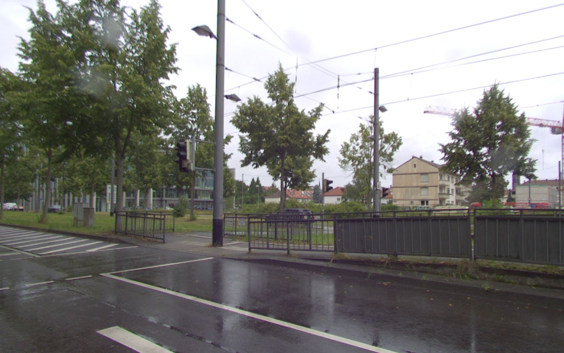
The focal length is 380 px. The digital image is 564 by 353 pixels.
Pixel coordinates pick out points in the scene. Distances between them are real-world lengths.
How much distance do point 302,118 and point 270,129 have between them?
212 cm

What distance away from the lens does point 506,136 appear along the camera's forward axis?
26.0m

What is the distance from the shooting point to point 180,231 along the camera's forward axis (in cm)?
1413

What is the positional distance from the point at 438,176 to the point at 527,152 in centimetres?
5485

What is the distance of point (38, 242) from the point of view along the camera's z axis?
1175cm

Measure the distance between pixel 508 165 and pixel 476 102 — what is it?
507cm

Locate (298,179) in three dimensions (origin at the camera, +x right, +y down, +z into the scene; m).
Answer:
(1.64, 0.30, 38.32)

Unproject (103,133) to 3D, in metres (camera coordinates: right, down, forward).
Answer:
(-8.45, -1.97, 17.97)

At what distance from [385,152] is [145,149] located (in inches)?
910

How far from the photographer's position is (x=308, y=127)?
76.1 ft

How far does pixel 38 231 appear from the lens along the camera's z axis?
1509 cm

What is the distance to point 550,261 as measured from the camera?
19.0ft

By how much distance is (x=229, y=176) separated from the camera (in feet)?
152

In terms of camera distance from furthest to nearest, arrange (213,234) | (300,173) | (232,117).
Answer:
(300,173) > (232,117) > (213,234)

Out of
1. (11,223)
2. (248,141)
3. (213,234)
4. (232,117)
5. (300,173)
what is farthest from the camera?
(300,173)

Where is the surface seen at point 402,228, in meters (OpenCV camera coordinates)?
(2.39, 0.99, 7.50)

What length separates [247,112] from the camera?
2392 centimetres

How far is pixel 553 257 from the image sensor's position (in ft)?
19.5

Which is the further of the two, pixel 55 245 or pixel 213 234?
pixel 213 234

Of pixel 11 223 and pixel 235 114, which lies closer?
pixel 11 223

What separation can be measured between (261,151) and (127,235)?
13272 mm

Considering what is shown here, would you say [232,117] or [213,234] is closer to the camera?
[213,234]

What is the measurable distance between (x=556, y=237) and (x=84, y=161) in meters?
45.7
